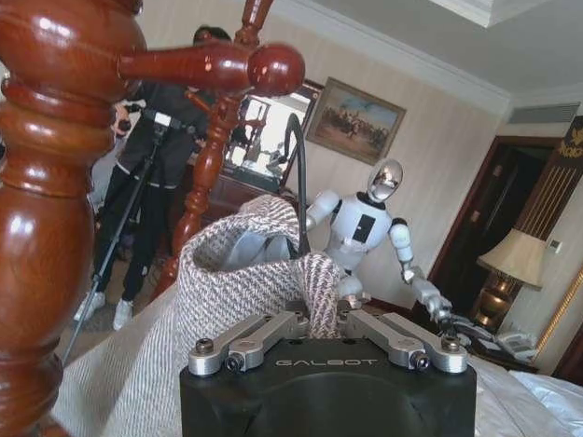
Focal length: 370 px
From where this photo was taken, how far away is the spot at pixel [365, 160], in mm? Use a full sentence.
Along the camera's viewing axis, the spot at pixel [365, 160] is 3596 mm out.
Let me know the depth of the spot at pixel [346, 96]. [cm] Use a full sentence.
Looking through the camera, the spot at pixel [346, 96] is about 343.6 cm away.
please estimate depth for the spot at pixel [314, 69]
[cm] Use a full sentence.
The z-distance from the camera to the spot at pixel [314, 69] is 337.7 cm.
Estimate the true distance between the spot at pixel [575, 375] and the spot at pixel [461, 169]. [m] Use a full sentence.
The segment joining the spot at pixel [575, 375] and the spot at pixel [461, 169] has a length of 2.165 m.
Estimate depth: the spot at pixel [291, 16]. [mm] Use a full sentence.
The z-distance from the camera to the spot at pixel [291, 16] is 3253 mm.
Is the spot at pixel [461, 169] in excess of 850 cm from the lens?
No.
